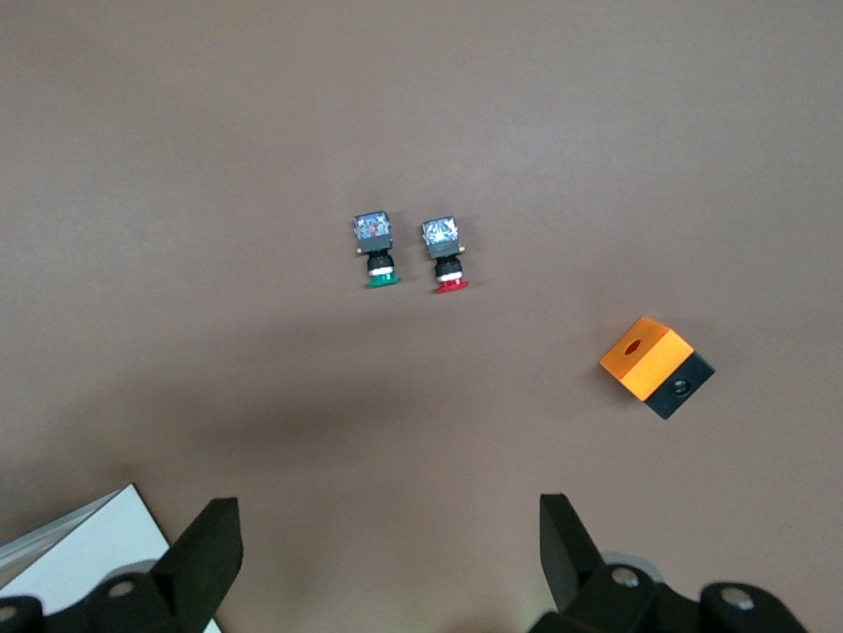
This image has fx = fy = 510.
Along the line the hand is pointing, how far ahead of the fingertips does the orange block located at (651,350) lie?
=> Something like 0.339 metres.
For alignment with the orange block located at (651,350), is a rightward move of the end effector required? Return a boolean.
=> True
